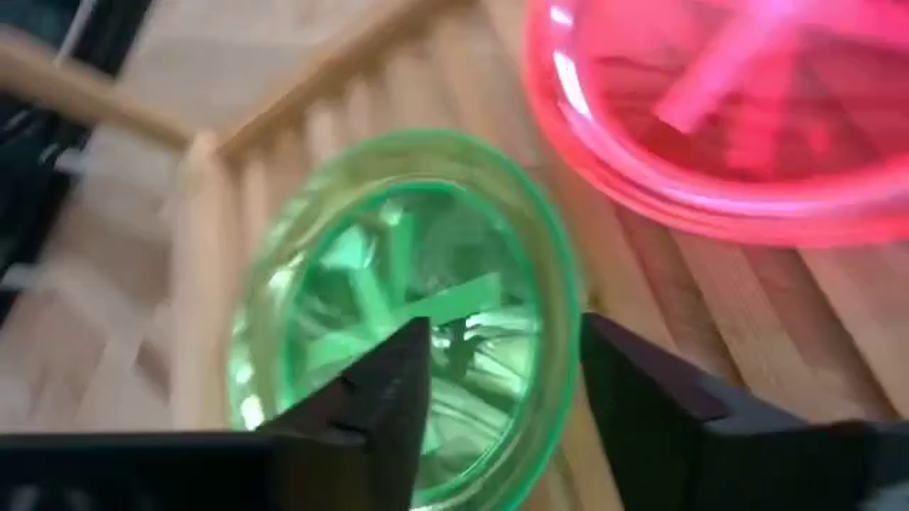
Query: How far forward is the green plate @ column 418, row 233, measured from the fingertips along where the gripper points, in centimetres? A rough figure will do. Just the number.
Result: 9
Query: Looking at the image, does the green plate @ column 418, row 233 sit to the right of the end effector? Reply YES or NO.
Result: NO
